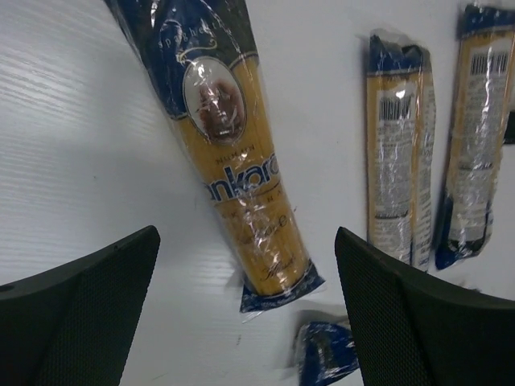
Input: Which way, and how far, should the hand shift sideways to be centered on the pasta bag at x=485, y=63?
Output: 0.229 m to the right
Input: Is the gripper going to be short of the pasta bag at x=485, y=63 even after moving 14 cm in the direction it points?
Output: Yes
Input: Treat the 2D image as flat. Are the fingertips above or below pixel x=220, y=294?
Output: Above
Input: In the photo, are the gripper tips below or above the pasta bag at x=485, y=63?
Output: Below
